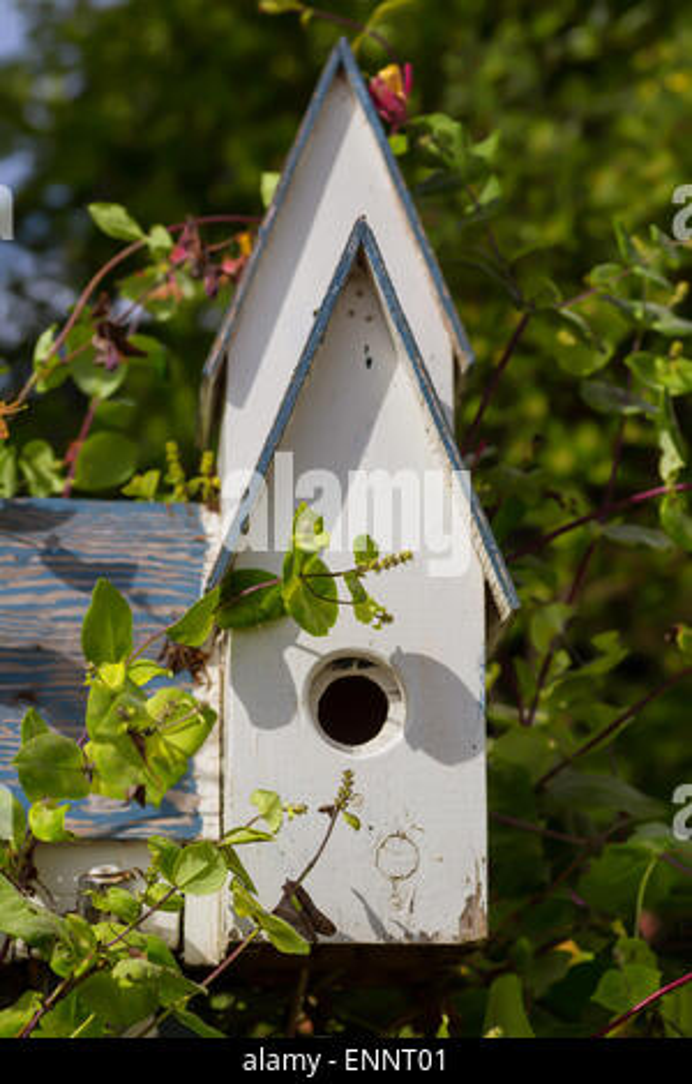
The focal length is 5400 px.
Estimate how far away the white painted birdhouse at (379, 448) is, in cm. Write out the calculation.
Opposite edges: (345, 39), (385, 941)
Physical span: about 39.5 cm
Span in pixels = sqrt((385 - 345)^2 + (941 - 39)^2) = 903 px
Depth = focal length * physical span / span in pixels = 5400 * 39.5 / 903 = 236.2 cm
